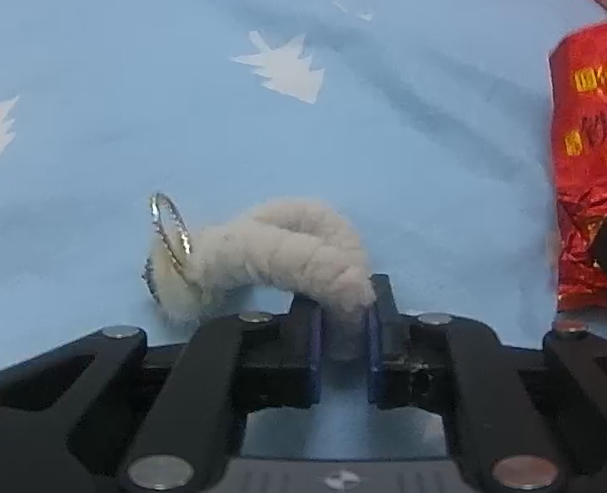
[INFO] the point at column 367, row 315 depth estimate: 130 mm
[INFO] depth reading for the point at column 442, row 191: 205 mm
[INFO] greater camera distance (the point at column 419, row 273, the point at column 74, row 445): The point at column 419, row 273
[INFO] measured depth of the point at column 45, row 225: 190 mm
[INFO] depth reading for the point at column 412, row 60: 246 mm
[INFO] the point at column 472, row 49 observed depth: 261 mm
